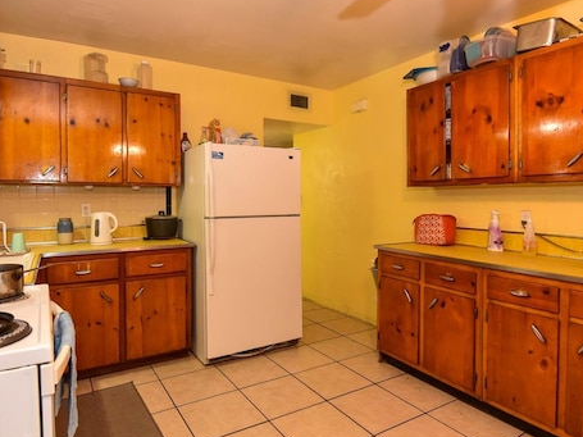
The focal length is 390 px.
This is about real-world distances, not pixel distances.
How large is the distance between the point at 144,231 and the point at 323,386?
199 centimetres

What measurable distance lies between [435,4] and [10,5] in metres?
2.70

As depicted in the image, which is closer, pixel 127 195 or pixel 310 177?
pixel 127 195

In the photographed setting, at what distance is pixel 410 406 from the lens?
95.8 inches

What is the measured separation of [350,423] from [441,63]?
2540mm

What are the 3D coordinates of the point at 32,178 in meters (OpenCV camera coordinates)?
(-1.83, -0.28, 2.73)

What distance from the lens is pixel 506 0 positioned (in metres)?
2.44

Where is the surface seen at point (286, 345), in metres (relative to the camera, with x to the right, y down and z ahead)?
(-0.05, 1.09, 3.39)

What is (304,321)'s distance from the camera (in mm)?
4105

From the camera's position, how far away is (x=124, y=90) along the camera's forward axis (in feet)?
9.90

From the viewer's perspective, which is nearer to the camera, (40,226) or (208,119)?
(40,226)

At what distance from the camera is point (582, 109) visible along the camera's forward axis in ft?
6.93

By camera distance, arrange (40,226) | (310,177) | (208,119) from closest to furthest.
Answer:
(40,226), (208,119), (310,177)

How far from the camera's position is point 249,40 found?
3.00 metres

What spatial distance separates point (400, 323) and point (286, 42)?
7.56 ft

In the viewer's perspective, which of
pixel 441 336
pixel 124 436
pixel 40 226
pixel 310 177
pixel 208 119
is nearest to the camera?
pixel 124 436

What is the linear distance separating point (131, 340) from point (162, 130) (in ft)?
5.43

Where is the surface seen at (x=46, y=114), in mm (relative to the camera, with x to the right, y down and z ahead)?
(-1747, -742, 2751)

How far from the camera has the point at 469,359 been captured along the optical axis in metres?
2.40

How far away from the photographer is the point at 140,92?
121 inches

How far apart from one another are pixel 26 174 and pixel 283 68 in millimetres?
2313

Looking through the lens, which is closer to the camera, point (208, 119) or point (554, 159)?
point (554, 159)

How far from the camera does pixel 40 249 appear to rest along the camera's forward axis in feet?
9.10
